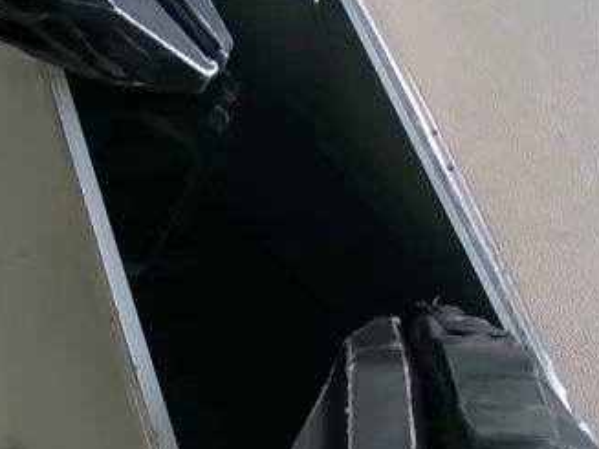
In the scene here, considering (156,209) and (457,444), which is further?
(156,209)

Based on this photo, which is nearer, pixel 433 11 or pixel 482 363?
pixel 482 363

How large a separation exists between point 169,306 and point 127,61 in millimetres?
40

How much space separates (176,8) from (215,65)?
1.1cm

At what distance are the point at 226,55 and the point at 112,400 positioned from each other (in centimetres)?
6.1

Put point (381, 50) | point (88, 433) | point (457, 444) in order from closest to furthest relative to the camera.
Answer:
1. point (457, 444)
2. point (88, 433)
3. point (381, 50)

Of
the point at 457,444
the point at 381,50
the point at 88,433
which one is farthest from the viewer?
the point at 381,50

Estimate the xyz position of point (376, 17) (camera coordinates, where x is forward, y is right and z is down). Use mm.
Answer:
(136, 14, -38)

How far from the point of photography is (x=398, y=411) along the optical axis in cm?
6.8

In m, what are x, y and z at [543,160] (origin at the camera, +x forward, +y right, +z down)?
(0.124, 0.042, -0.011)

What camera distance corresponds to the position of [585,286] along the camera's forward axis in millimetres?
113

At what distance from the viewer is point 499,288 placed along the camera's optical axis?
0.364ft

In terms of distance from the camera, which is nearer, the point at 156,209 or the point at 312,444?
the point at 312,444

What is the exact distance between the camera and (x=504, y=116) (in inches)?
5.03

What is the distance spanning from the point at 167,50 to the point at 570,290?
0.074 metres

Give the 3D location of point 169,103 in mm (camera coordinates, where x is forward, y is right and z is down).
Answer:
(129, -22, -21)

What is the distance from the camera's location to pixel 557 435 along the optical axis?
0.210ft

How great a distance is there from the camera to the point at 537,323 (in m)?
0.111

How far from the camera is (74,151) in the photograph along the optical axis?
12.5cm

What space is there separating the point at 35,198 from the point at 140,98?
0.025 metres

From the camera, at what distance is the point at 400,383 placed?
0.236 feet

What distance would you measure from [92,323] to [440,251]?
2.23 inches

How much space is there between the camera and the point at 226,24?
136 mm
